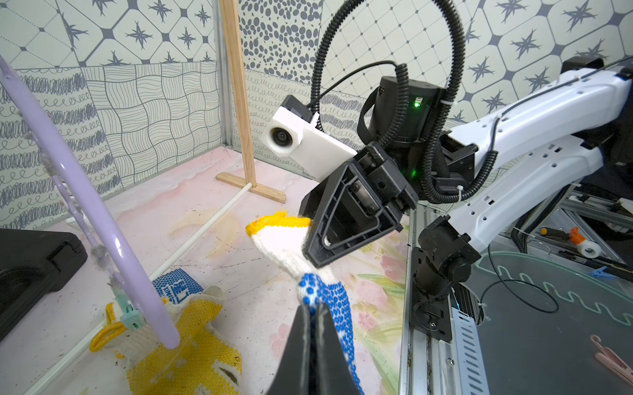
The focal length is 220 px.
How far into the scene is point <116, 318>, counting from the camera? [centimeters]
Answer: Close to 30.9 centimeters.
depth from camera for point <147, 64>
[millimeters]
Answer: Looks like 558 millimeters.
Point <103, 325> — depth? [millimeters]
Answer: About 327 millimeters from the camera.
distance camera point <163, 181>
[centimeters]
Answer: The depth is 62.0 centimeters.
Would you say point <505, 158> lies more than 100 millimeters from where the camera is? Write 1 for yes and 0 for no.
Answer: 1
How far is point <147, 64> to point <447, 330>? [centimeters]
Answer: The distance is about 85.7 centimeters.
